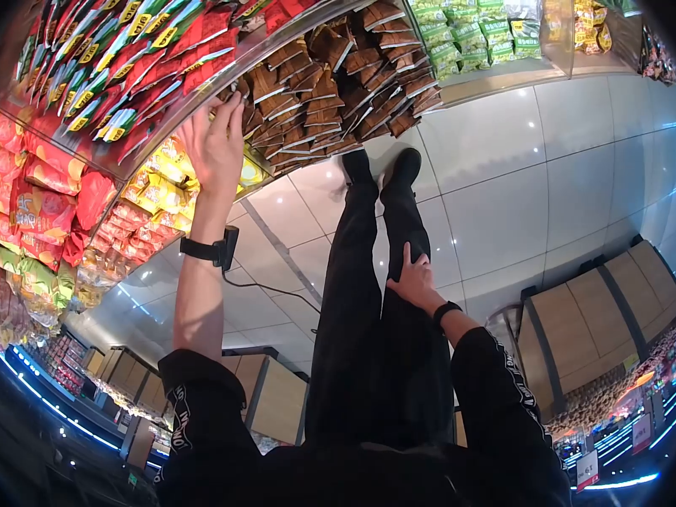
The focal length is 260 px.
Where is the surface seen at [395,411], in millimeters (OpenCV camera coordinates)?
(110, 296, 413)

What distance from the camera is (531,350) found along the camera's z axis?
4.038 feet

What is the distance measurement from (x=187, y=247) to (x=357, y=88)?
32.1 cm

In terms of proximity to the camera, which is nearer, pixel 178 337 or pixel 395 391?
pixel 178 337

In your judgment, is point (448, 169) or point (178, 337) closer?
point (178, 337)

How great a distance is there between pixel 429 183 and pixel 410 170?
0.424 ft

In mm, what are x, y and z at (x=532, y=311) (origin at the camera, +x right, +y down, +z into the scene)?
(1256, 368, 1290)

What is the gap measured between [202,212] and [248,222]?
111.3cm

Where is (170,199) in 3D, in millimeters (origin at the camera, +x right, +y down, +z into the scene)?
(-313, -101, 404)

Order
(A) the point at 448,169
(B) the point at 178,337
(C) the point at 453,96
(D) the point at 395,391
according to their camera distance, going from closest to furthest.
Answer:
1. (B) the point at 178,337
2. (C) the point at 453,96
3. (D) the point at 395,391
4. (A) the point at 448,169

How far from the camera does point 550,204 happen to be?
3.322 ft

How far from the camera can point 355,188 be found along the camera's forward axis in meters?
1.011

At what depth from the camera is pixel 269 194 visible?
4.021ft

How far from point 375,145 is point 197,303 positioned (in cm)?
96.0

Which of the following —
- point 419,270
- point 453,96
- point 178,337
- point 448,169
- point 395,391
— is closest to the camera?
point 178,337

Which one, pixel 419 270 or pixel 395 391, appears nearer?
pixel 395 391

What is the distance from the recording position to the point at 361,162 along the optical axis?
3.494 ft

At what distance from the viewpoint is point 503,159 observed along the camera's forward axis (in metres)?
0.935

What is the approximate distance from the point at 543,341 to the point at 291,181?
1.643m

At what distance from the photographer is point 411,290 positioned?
0.567 m

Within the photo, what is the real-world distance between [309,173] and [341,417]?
3017mm

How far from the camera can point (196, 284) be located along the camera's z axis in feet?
0.990

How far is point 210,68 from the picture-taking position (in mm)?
141
